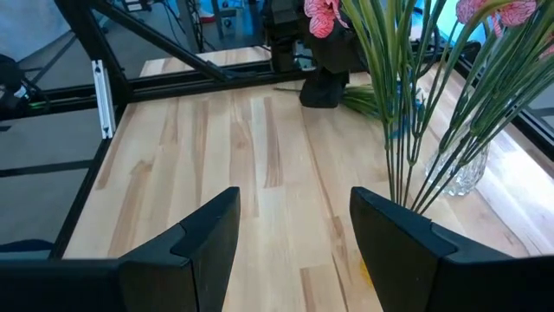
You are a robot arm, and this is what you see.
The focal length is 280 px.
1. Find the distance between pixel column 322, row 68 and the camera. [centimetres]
46.9 cm
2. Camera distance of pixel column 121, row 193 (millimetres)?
447 mm
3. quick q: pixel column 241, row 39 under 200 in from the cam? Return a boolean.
true
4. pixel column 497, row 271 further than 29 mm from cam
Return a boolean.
true
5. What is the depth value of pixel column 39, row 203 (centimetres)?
144.1 cm
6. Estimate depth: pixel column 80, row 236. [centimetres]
39.9 cm
